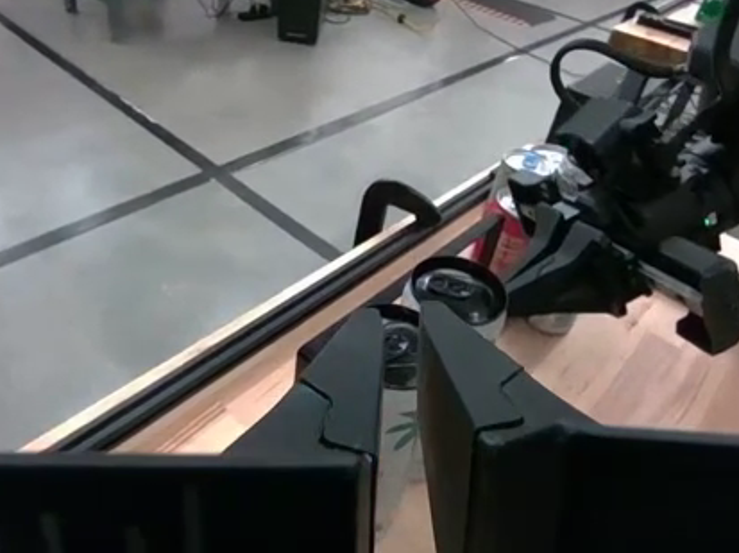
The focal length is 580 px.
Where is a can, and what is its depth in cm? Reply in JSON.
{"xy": [451, 281], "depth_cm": 31.9}
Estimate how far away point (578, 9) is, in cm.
482.7
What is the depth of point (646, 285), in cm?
33.3
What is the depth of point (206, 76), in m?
3.049
